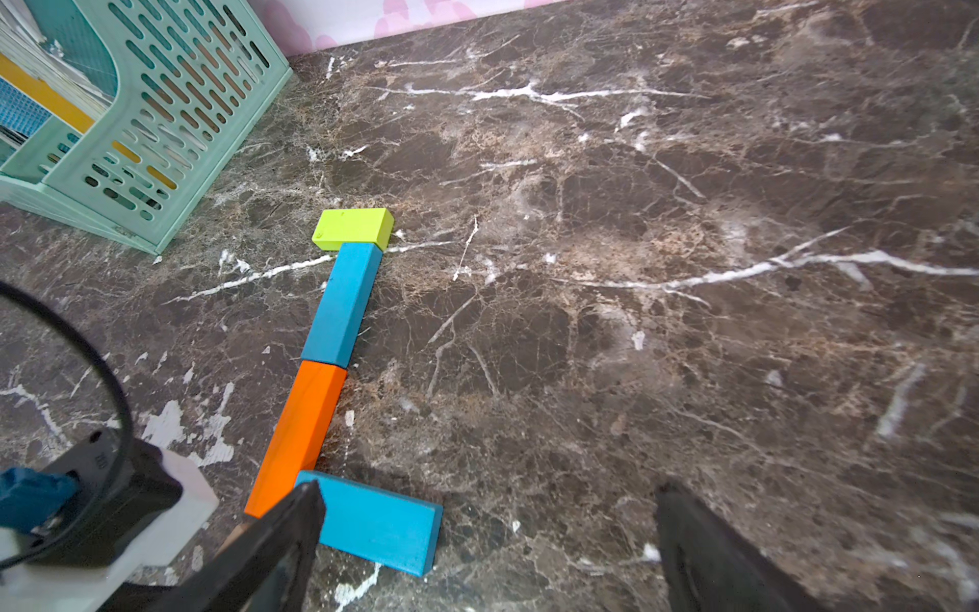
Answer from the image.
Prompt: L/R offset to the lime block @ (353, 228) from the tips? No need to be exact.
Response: Estimate: 11 centimetres left.

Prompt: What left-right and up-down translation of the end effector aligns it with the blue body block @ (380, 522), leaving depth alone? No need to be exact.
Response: Correction is 6 centimetres left and 9 centimetres down.

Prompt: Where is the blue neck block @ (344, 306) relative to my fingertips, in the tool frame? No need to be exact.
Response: Move 10 centimetres left, 2 centimetres down and 16 centimetres forward.

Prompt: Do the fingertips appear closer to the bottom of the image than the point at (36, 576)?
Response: No.

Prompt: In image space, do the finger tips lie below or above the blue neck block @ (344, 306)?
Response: The finger tips appear below the blue neck block @ (344, 306) in the image.

